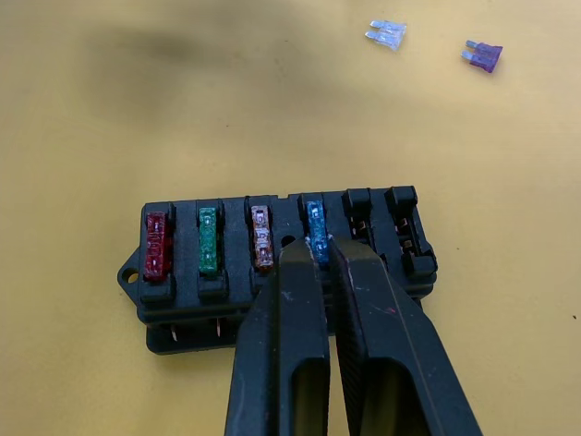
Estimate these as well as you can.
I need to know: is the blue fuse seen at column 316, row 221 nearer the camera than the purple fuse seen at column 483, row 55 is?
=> Yes.
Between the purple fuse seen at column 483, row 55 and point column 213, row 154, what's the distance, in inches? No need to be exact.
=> 6 in.
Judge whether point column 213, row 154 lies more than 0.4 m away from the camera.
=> No.
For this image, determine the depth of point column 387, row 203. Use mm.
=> 128 mm.
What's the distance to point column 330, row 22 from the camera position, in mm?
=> 188 mm.
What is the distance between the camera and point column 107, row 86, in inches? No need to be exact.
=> 6 in.
